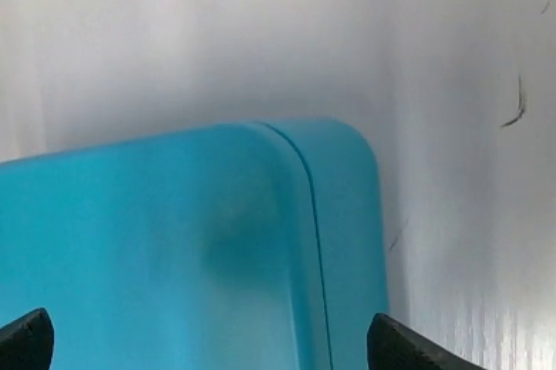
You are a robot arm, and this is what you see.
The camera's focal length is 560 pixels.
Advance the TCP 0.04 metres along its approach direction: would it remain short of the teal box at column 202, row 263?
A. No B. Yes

A

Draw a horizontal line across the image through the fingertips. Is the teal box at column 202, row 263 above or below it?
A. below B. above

B

